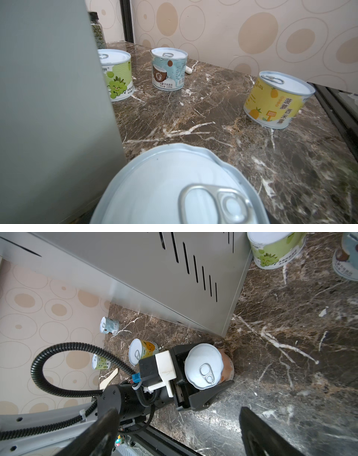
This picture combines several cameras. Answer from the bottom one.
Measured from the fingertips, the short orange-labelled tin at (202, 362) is 0.134 metres away.
